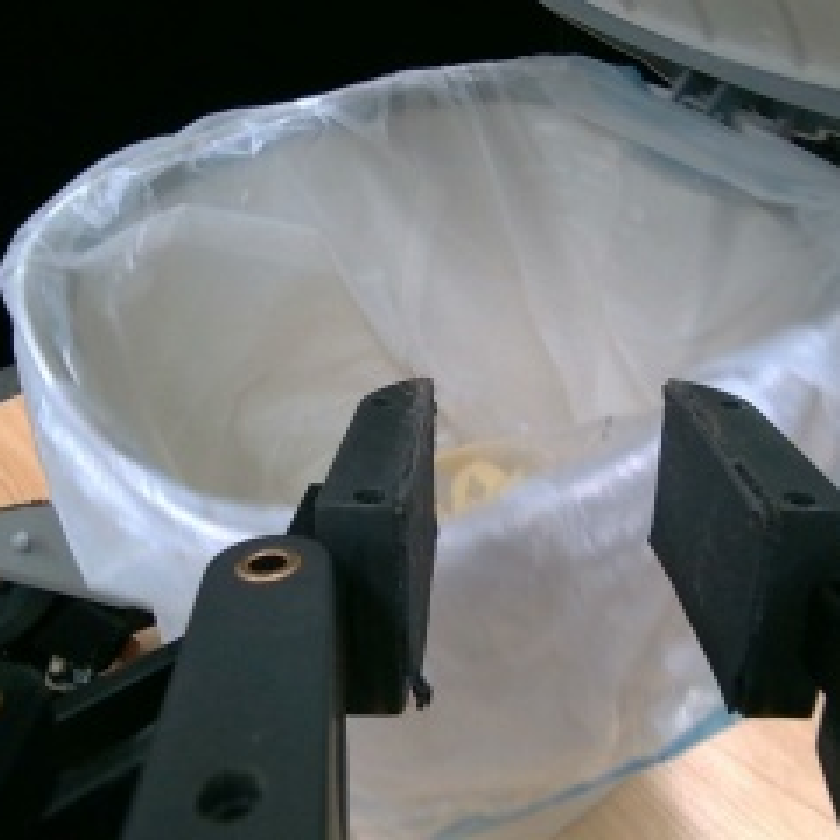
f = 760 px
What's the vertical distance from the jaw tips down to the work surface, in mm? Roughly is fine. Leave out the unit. 255
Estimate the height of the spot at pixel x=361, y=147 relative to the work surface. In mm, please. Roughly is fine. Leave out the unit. 226
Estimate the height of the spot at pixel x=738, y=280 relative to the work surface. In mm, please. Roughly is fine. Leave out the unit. 202
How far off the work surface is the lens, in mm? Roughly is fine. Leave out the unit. 337
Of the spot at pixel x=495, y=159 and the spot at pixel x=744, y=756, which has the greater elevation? spot at pixel x=495, y=159
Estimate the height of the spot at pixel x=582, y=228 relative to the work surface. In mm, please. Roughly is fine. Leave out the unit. 190
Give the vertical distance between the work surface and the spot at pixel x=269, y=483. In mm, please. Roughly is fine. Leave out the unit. 111
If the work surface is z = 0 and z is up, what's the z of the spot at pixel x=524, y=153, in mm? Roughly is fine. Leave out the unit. 214
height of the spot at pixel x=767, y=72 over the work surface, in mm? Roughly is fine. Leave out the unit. 262
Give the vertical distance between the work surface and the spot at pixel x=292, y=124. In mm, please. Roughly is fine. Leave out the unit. 240
